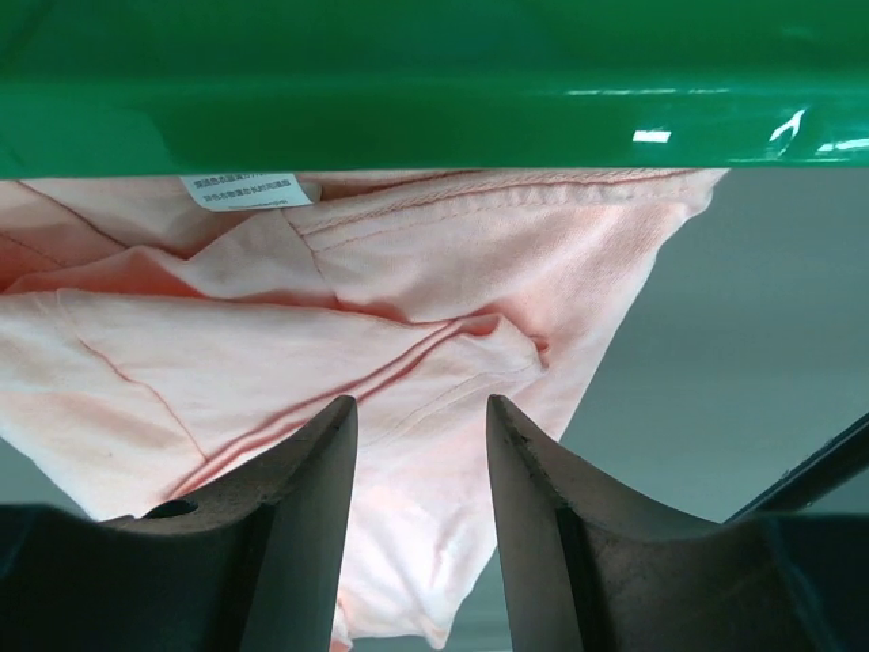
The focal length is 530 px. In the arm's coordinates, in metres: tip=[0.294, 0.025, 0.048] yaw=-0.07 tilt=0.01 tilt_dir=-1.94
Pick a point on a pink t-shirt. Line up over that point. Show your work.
Pink t-shirt: pixel (341, 311)
Spot straight below the gripper: (422, 319)
Offset right in the picture ≈ -0.025 m
Offset up in the picture ≈ 0.006 m
Picture right, in the arm's axes = (cos(yaw), sin(yaw)) = (cos(-0.07), sin(-0.07)) = (0.998, -0.070)
Picture up, in the arm's axes = (-sin(yaw), cos(yaw)) = (0.070, 0.998)
Move = offset right × picture right + offset up × picture up = -0.025 × (0.998, -0.070) + 0.006 × (0.070, 0.998) = (-0.025, 0.008) m
Target = tip + move = (0.294, 0.025) + (-0.025, 0.008) = (0.269, 0.033) m
Distance to move = √((-0.025)² + 0.008²) = 0.026 m
Lined up before moving (within 0.02 m)? 0.026 ≥ 0.02, so no
